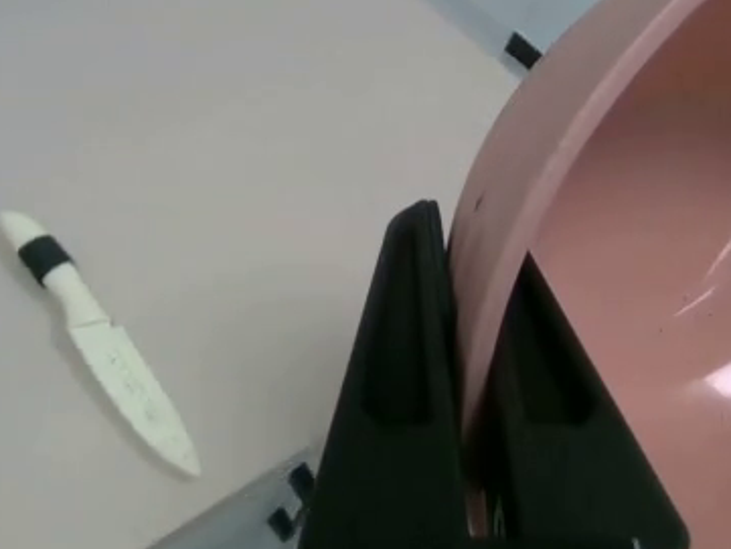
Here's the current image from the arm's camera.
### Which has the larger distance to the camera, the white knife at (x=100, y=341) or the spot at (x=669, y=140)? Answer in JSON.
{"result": "white knife at (x=100, y=341)"}

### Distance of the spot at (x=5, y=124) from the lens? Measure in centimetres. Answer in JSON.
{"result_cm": 50.3}

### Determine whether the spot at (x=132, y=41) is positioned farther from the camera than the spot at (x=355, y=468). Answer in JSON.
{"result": true}

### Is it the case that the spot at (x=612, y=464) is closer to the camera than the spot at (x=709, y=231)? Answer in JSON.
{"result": true}

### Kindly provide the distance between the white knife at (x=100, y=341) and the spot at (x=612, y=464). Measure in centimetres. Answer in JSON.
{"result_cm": 37.0}

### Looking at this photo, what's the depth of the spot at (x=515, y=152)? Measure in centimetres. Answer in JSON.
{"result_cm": 9.2}

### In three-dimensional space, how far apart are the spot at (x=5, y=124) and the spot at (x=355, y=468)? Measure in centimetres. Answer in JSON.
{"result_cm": 52.3}

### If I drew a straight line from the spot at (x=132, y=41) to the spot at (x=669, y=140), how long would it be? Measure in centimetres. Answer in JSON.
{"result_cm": 58.4}

